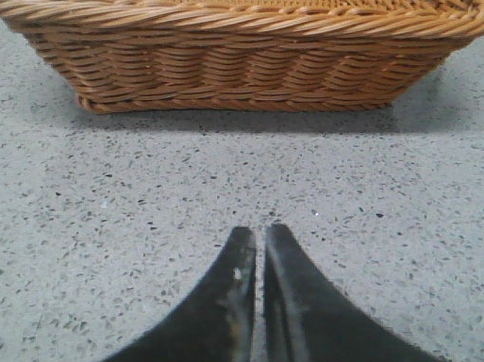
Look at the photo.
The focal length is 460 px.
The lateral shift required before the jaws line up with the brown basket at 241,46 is 0.006 m left.
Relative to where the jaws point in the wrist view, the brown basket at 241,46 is 0.043 m up.
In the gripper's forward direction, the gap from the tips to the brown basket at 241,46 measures 0.107 m.
